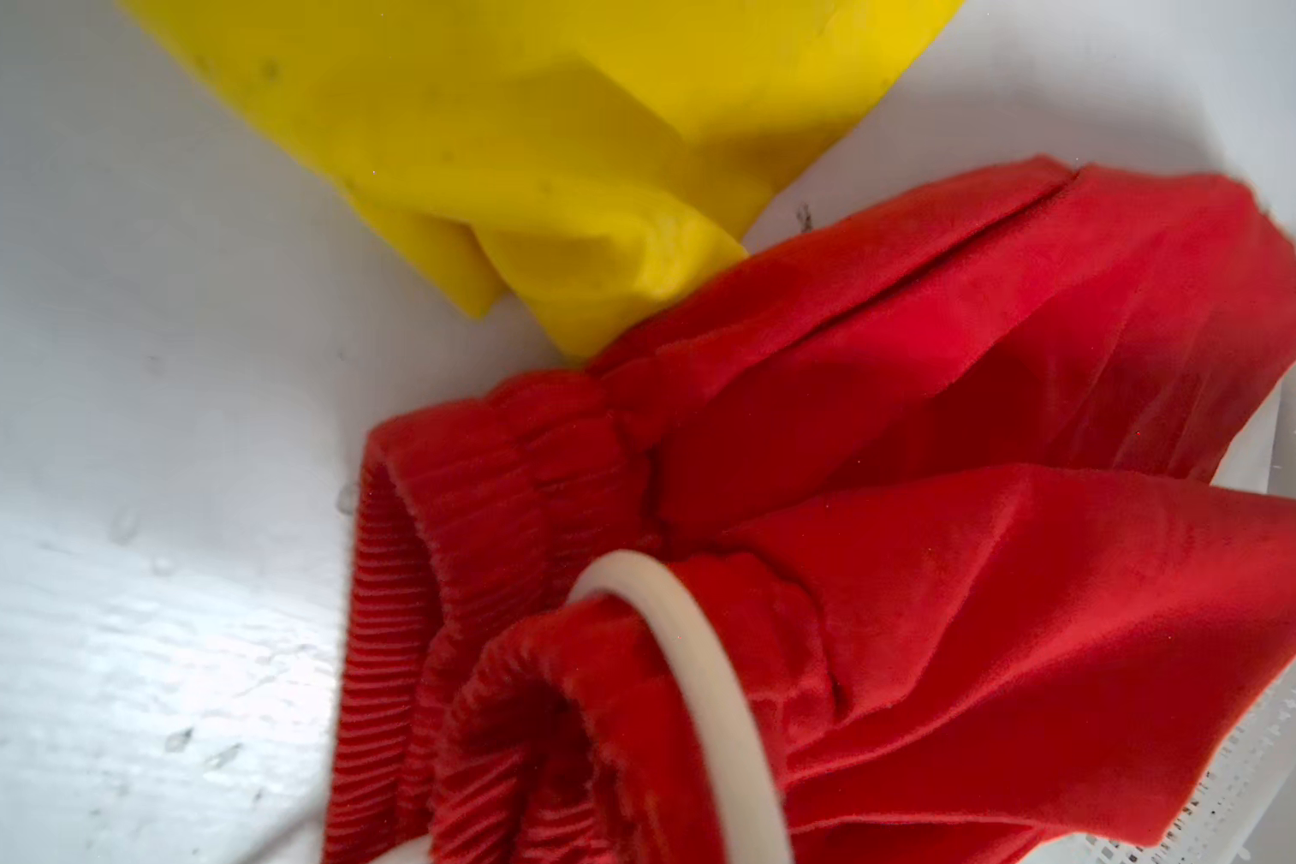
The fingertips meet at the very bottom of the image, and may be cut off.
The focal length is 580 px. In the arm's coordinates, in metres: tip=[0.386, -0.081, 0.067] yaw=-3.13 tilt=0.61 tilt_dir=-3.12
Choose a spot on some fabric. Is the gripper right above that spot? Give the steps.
Fabric: at (565, 147)
Where the gripper would land: (542, 641)
Gap right in the image ≈ 0.004 m
Gap up in the image ≈ 0.093 m
Image right, in the arm's axes = (cos(yaw), sin(yaw)) = (cos(-3.13), sin(-3.13)) = (-1.000, -0.012)
Image up, in the arm's axes = (-sin(yaw), cos(yaw)) = (0.012, -1.000)
Move = gap right * image right + gap up * image up = 0.004 * (-1.000, -0.012) + 0.093 * (0.012, -1.000) = (-0.003, -0.093) m
Target = tip + move = (0.386, -0.081) + (-0.003, -0.093) = (0.383, -0.174) m
Distance to move = sqrt((-0.003)^2 + (-0.093)^2) = 0.093 m
Lined up (within 0.02 m)? 0.093 >= 0.02, so no
